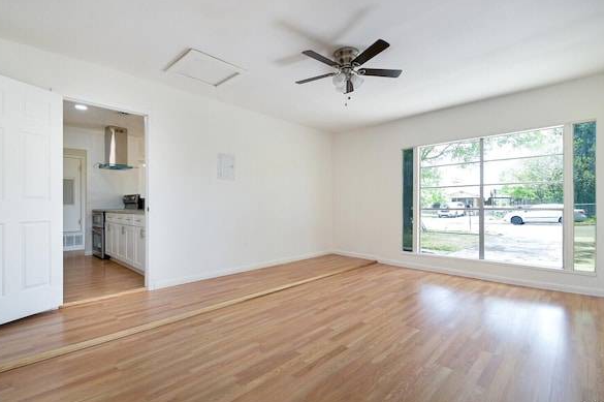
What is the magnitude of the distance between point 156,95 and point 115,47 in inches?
36.4

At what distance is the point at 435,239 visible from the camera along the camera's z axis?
16.6ft

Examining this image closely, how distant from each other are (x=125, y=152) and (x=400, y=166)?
18.4ft

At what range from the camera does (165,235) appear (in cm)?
385

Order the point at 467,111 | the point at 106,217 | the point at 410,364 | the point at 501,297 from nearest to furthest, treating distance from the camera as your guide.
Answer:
the point at 410,364 → the point at 501,297 → the point at 467,111 → the point at 106,217

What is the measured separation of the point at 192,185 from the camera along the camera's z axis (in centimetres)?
415

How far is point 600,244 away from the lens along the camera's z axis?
3569 millimetres

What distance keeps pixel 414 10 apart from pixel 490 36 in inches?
37.3

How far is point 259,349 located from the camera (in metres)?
2.25

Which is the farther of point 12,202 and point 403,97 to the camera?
point 403,97

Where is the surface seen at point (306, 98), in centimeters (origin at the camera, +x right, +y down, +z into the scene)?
(6, -157, 429)

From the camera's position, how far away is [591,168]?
3652 millimetres

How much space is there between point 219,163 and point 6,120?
237cm

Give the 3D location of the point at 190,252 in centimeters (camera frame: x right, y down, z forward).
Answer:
(-164, 76, 411)

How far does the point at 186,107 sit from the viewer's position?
4.05 metres

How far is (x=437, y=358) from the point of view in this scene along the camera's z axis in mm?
2161

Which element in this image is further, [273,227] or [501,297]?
[273,227]

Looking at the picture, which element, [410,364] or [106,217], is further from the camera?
[106,217]

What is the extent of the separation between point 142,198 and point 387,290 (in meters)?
5.22

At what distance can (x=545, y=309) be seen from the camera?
316 centimetres

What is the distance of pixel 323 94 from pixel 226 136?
1.69 metres

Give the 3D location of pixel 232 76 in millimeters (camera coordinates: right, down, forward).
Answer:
(-876, -1564, 3518)

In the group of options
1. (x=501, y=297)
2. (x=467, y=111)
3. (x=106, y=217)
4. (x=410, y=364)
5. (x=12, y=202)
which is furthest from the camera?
(x=106, y=217)
